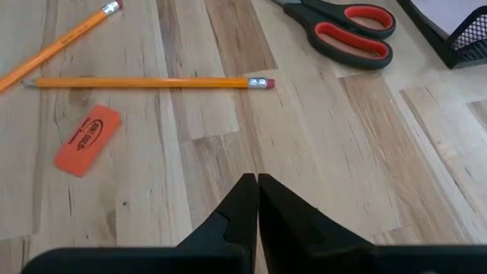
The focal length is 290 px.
**Question:** Rotate the picture so its right edge becomes the top. Is the red eraser now above or below the orange-handled scissors?
**Answer:** Below.

**Question:** Seen through the front of a slide of this image, which side holds the red eraser, left or right?
**Answer:** Left.

**Question:** A caption banner slides in from one edge of the photo. From which edge, top or bottom, must it come to cover the red eraser before the orange-handled scissors?
**Answer:** Bottom.

